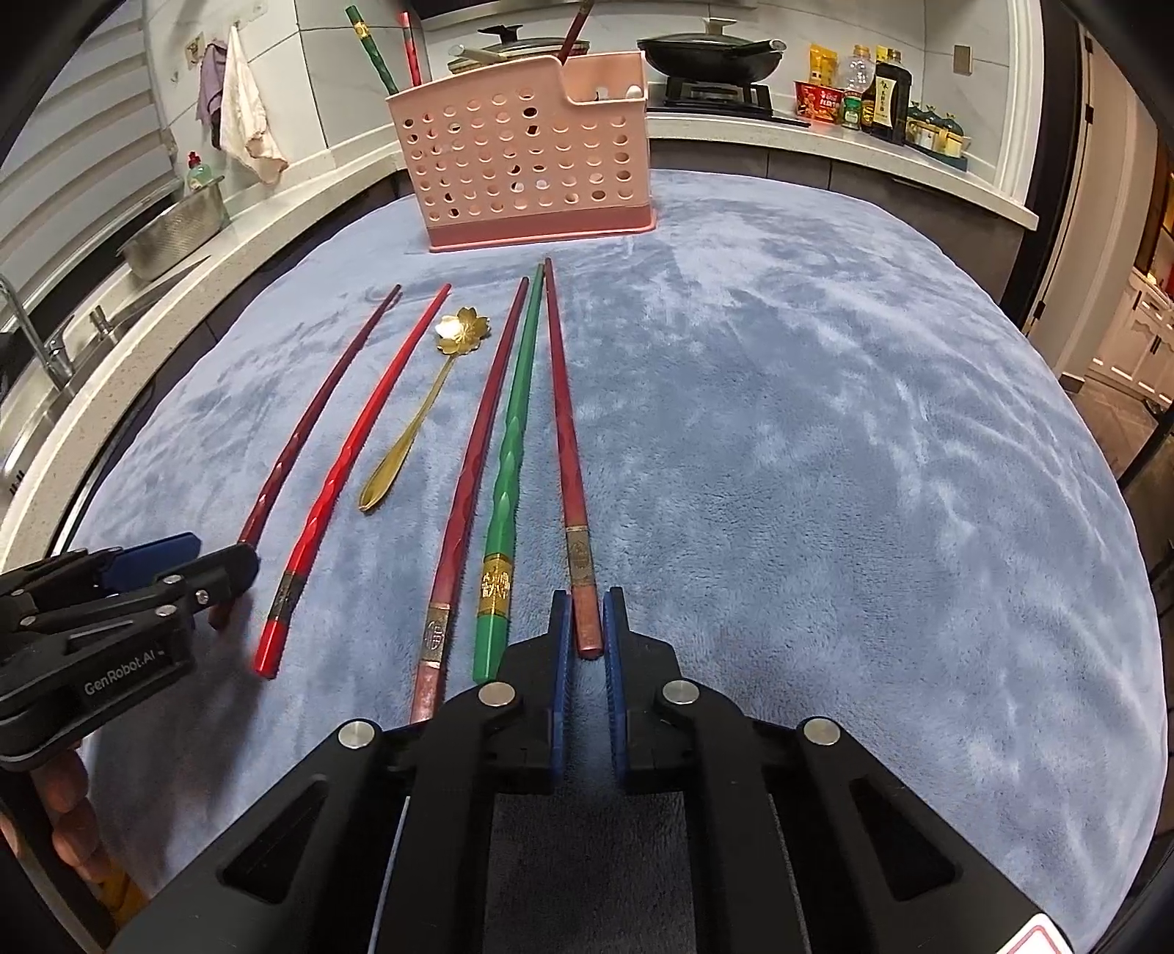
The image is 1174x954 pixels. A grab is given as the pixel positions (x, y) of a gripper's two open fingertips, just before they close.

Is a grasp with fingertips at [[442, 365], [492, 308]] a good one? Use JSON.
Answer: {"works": true}

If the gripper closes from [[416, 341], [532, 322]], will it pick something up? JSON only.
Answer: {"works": false, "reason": "slips"}

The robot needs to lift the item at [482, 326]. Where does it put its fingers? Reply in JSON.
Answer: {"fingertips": [[439, 319], [487, 358]]}

